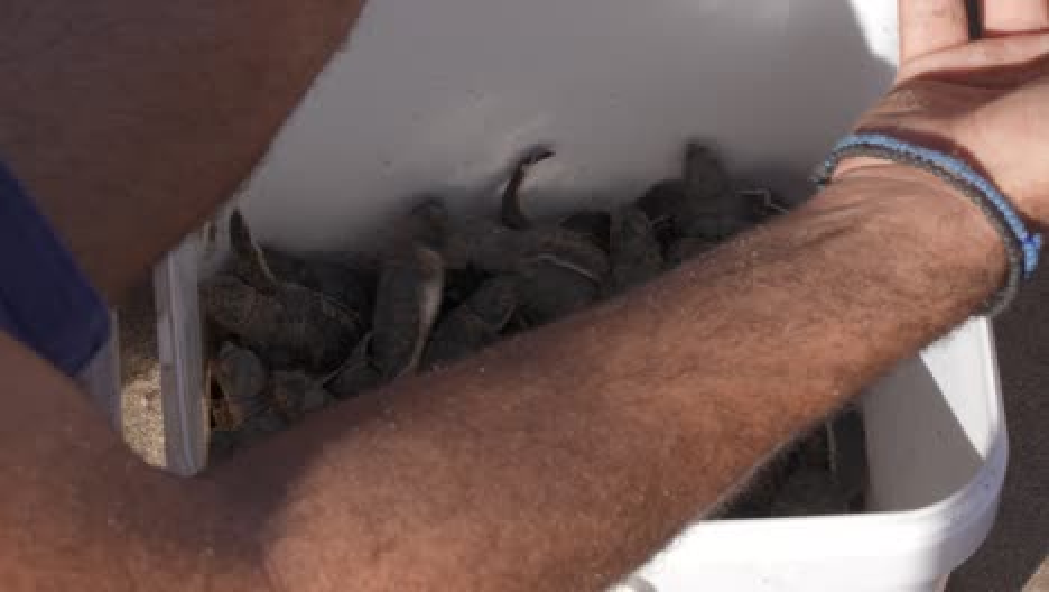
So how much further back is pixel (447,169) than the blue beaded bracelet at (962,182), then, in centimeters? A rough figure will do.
23 cm.
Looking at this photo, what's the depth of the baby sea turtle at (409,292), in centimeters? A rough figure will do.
73 cm.
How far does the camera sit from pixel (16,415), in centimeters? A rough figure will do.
44 cm.
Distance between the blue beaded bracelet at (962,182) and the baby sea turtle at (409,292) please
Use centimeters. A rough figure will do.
25 cm.
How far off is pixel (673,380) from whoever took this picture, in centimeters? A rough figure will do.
49 cm.
